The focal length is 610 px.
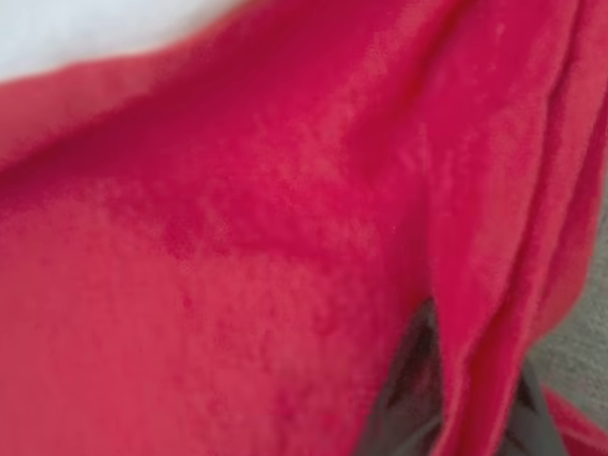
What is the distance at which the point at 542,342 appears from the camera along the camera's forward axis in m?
0.098

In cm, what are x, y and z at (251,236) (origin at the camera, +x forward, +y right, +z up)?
(11.3, -0.9, -0.2)

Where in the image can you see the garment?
(106, 301)

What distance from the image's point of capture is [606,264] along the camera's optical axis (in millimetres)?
96

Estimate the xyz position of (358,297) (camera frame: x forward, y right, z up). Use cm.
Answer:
(10.2, 0.9, -1.2)

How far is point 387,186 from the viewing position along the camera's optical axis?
106 millimetres

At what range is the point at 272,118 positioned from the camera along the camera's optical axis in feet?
0.371

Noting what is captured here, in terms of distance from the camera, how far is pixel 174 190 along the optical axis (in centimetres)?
11.9

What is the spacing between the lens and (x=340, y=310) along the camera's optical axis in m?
0.102

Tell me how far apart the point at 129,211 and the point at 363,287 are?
0.149ft

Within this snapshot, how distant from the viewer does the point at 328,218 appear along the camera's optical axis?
108 millimetres

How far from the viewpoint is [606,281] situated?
0.315 ft

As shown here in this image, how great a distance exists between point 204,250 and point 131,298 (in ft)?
0.047
